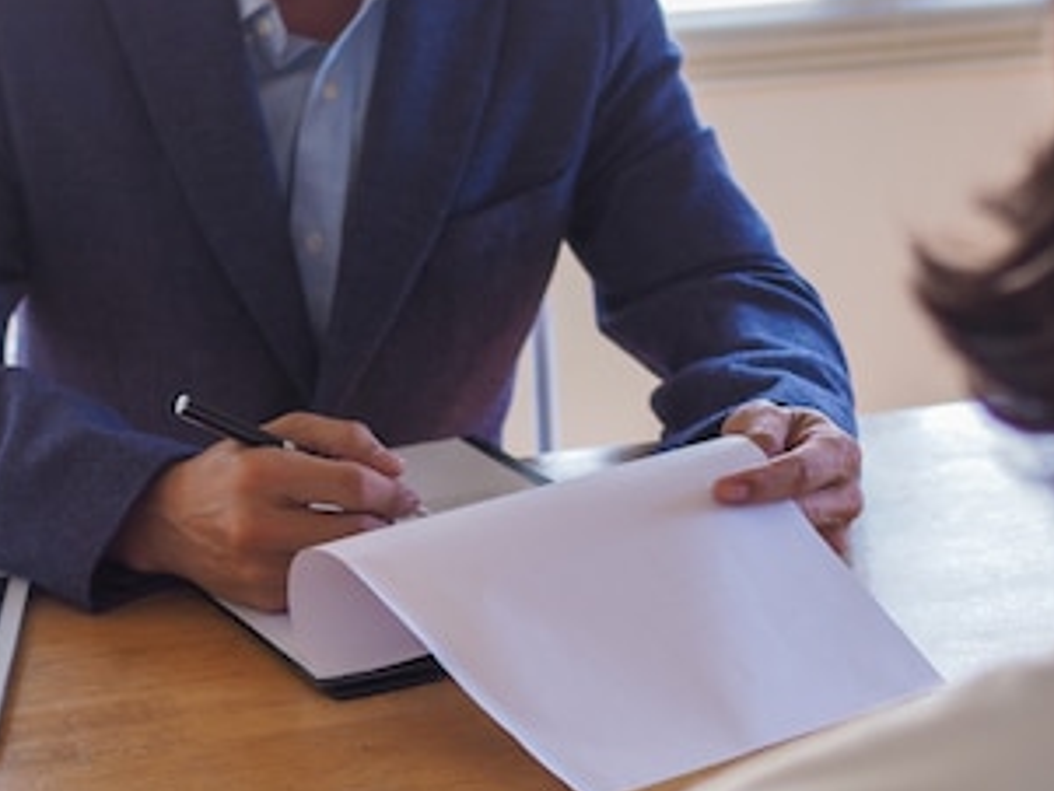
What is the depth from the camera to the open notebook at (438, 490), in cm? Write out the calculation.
Edge pixels: (195, 420), (547, 482)
Actual span across the view ~ 20.3 cm
Span in the image = sqrt((547 - 195)**2 + (482 - 420)**2) = 357 px
Focal length ~ 2260 px
Distance from the camera = focal length * actual span / span in the image = 2260 * 20.3 / 357 = 128.5 cm
